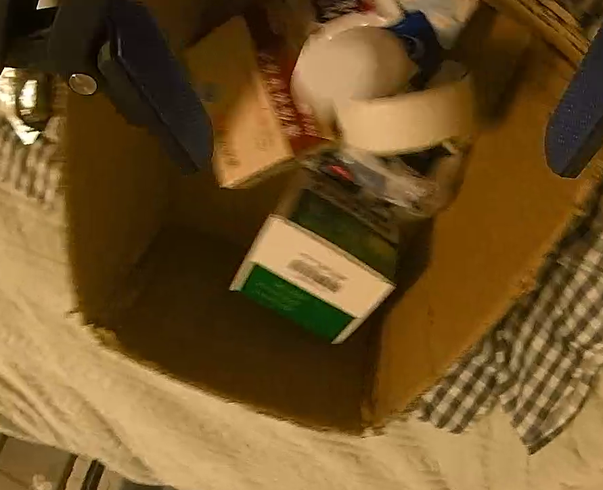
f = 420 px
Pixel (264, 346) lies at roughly 29 cm from the camera.
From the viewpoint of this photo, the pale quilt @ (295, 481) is 50 cm away.
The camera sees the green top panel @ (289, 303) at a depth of 27 cm.
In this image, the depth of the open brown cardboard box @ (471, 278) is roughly 21 cm.
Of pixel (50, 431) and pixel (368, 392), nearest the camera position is pixel (368, 392).
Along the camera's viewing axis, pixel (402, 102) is 19 cm out.
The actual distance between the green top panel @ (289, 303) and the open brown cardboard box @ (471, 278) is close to 12 cm.
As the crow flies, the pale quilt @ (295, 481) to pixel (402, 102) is 50 cm.
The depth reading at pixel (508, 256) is 18 cm.
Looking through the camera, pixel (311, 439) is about 45 cm away.
